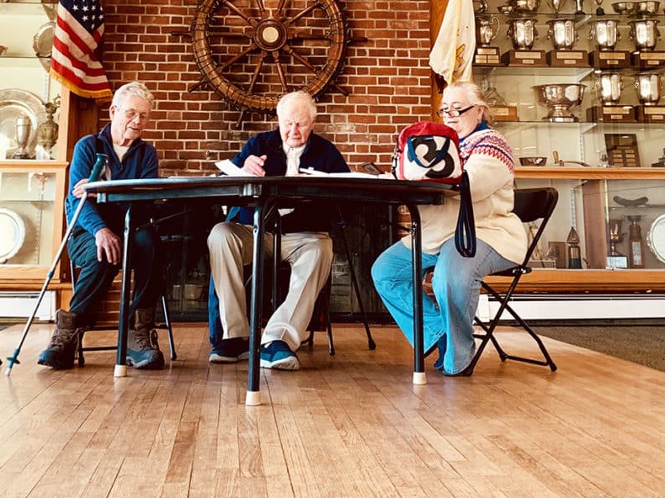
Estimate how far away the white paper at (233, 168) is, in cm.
206.1
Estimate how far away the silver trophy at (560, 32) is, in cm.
446.9
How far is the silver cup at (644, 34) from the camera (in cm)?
445.3
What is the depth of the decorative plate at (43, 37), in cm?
437.1
